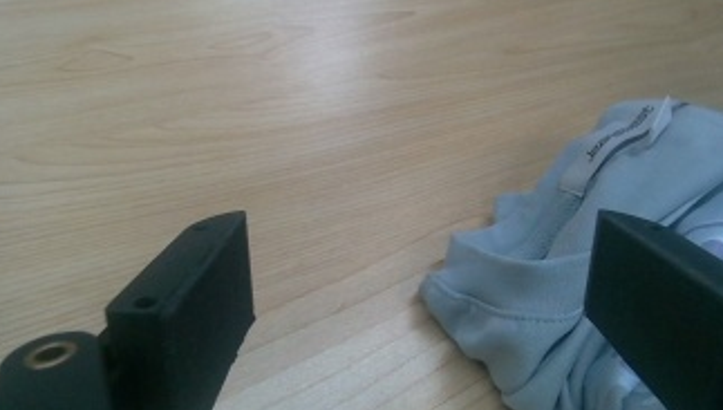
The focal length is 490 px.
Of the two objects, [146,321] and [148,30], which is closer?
[146,321]

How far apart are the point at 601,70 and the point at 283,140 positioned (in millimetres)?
220

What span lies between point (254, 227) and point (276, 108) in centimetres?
7.1

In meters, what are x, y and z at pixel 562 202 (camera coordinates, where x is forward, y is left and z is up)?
(0.182, -0.076, 0.001)

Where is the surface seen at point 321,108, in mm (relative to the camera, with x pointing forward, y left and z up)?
(240, 20, 47)

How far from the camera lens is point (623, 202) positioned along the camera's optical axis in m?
0.157

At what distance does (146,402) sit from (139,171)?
0.154m

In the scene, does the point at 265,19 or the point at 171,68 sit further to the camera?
the point at 265,19

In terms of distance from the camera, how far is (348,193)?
208mm

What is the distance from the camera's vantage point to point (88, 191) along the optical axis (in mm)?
189

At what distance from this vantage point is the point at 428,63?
27.9 cm

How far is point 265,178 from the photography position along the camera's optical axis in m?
0.208

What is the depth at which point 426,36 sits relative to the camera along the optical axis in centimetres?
29.7

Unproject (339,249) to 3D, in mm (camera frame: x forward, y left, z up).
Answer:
(188, 9, -17)

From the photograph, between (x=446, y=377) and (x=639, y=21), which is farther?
(x=639, y=21)

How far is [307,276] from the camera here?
0.584 feet

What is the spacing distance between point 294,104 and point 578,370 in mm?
169

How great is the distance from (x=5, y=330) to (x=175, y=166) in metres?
0.083

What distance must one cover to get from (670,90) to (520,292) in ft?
0.814

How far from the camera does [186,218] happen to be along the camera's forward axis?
18.9cm

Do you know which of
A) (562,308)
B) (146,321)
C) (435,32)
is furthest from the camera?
(435,32)

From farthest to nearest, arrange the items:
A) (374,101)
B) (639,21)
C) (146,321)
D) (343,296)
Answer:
(639,21) > (374,101) > (343,296) > (146,321)

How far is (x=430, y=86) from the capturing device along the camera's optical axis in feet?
0.874
